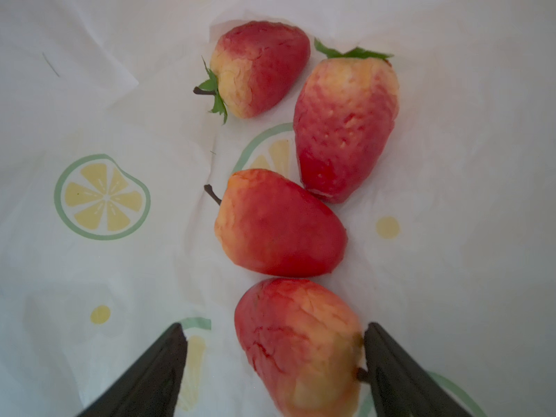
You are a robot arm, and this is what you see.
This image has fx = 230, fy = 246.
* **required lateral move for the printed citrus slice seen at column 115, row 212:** left
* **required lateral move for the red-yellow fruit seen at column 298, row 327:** right
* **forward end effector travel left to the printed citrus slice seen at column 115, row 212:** 117 mm
